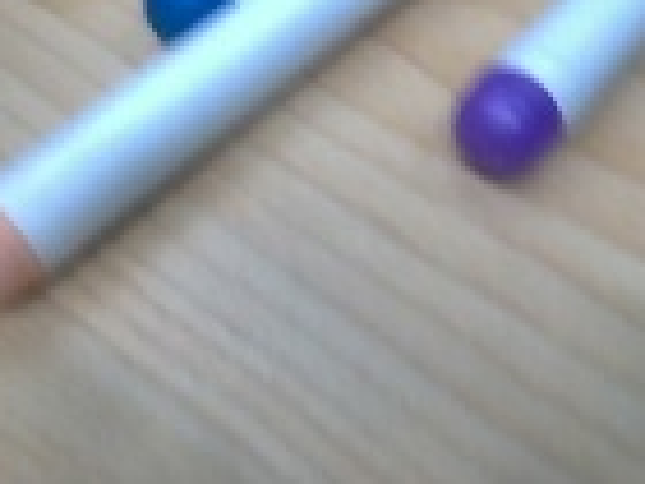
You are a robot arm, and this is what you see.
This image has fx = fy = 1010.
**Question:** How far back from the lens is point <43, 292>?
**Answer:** 13.8 cm.

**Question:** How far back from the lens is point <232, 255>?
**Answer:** 14.2 cm.

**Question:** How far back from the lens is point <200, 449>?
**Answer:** 12.5 cm.

